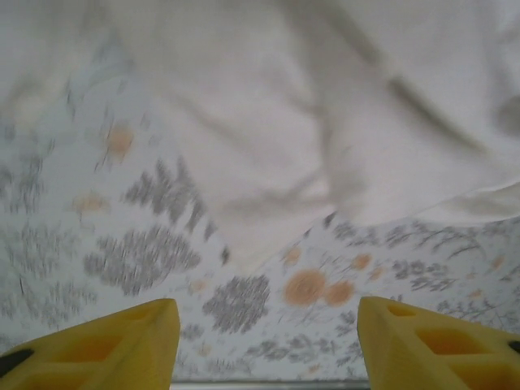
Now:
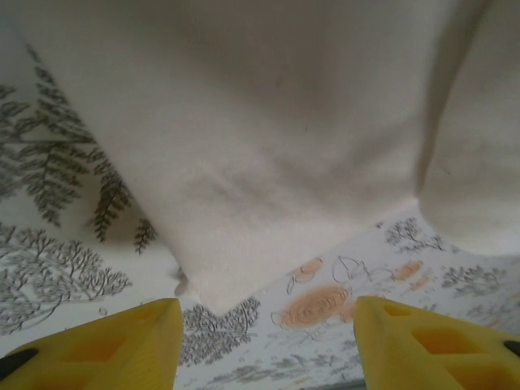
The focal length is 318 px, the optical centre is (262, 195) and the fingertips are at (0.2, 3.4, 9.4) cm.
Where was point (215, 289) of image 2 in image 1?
[241, 261]
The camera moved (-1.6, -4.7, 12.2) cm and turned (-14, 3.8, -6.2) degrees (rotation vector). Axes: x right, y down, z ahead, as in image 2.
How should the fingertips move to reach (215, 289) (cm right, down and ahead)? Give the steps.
In image 1: (241, 261)
Lens distortion: small
Without the rotation = (241, 261) rotated by (14, -3.8, 6.2) degrees = (217, 179)
Parallax in y = 179 - 289 = -110 px
Pixels from centre = 179 - 195 = -16 px
Depth = (focal length * move down - pixels from centre * move ahead) / parallax = (318 * (-4.7) - (-16) * 12.2) / (-110) = (-1494.6 - (-195.2)) / (-110) = -1299.4 / (-110) = 11.8 cm
Right of the camera = (x - centre x) * depth / focal length = (215 - 262) * 11.8 / 318 = -1.7 cm
Down from the camera = (y - centre y) * depth / focal length = (289 - 195) * 11.8 / 318 = 3.5 cm
From the fingertips = (right, down, depth) - fingertips = (-1.7, 3.5, 11.8) - (0.2, 3.4, 9.4) = (-1.9, 0.1, 2.4) cm
Between the fingers? no
